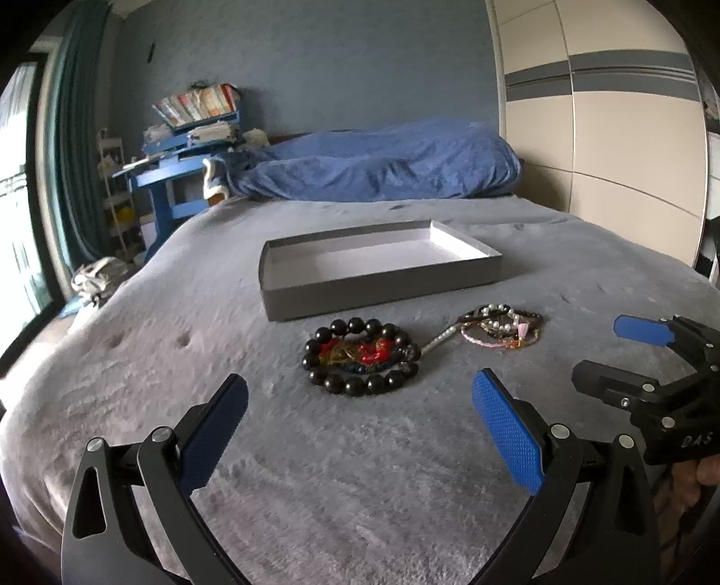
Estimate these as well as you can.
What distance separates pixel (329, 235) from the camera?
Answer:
Roughly 43.6 cm.
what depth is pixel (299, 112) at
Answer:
The depth is 154.1 cm.
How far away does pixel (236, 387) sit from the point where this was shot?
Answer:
Depth: 9.8 cm.
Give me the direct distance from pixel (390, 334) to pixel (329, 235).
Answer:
approx 25.9 cm
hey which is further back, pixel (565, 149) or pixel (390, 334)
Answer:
Probably pixel (565, 149).
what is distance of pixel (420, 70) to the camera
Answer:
Close to 146.2 cm.
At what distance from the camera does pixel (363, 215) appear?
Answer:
70.1 cm or so.
